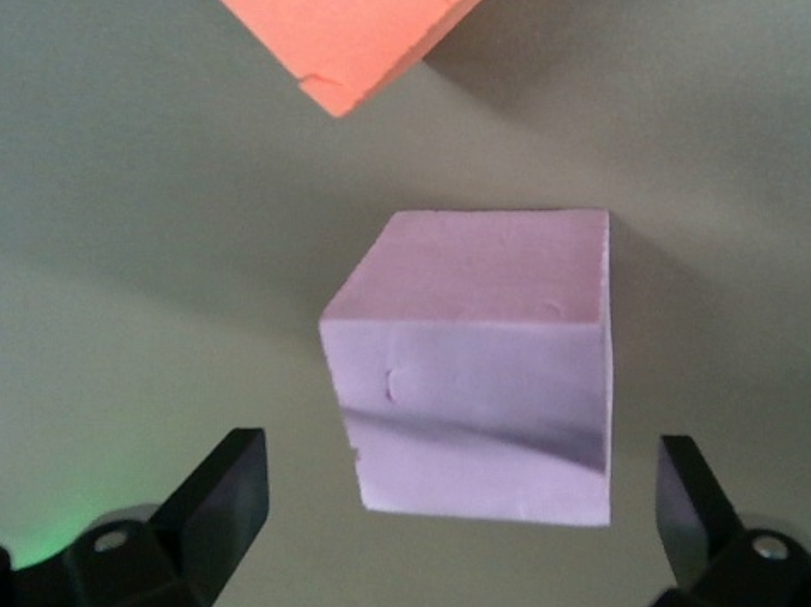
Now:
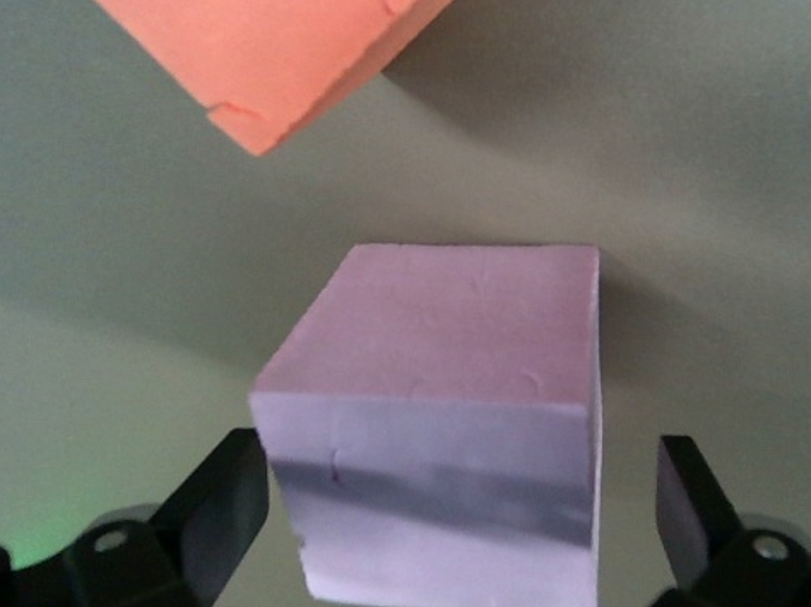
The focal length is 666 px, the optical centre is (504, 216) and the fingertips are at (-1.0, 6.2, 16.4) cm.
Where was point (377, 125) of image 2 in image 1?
[418, 106]
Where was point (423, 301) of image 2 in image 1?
[459, 253]
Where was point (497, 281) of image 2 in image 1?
[521, 237]
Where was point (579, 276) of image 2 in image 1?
[592, 232]
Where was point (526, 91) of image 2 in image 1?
[546, 74]
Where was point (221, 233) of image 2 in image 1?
[280, 204]
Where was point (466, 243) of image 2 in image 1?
[493, 209]
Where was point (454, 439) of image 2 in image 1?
[490, 356]
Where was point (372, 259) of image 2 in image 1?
[412, 222]
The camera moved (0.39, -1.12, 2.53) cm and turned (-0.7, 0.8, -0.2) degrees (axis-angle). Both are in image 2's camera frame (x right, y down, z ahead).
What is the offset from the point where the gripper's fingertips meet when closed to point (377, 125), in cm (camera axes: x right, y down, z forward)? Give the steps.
In image 1: (418, 106)
Lens distortion: small
Corrected for the turn = (418, 106) rotated by (0.7, -0.8, 0.2) degrees = (409, 97)
Disparity in x = 409 - 377 = 32 px
Pixels from centre = 409 - 504 = -95 px
Depth = (focal length * move right - pixels from centre * move ahead) / disparity = (666 * 0.39 - (-95) * 2.53) / 32 = (259.74 - (-240.35)) / 32 = 500.09 / 32 = 15.6 cm
Right of the camera = (x - centre x) * depth / focal length = (377 - 504) * 15.6 / 666 = -3.0 cm
Down from the camera = (y - centre y) * depth / focal length = (125 - 216) * 15.6 / 666 = -2.1 cm
Offset = (right, down, depth) - fingertips = (-3.0, -2.1, 15.6) - (-1.0, 6.2, 16.4) = (-2.0, -8.3, -0.8) cm
Is that point where the fingertips would close? no
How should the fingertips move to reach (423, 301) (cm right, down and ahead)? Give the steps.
In image 1: (459, 253)
Lens distortion: small
Corrected for the turn = (459, 253) rotated by (0.7, -0.8, 0.2) degrees = (450, 245)
Disparity in y = 245 - 301 = -56 px
Pixels from centre = 245 - 216 = 29 px
Depth = (focal length * move down - pixels from centre * move ahead) / disparity = (666 * (-1.12) - 29 * 2.53) / (-56) = (-745.92 - 73.37) / (-56) = -819.29 / (-56) = 14.6 cm
Right of the camera = (x - centre x) * depth / focal length = (423 - 504) * 14.6 / 666 = -1.8 cm
Down from the camera = (y - centre y) * depth / focal length = (301 - 216) * 14.6 / 666 = 1.9 cm
Offset = (right, down, depth) - fingertips = (-1.8, 1.9, 14.6) - (-1.0, 6.2, 16.4) = (-0.8, -4.3, -1.8) cm
Is that point where the fingertips would close? no
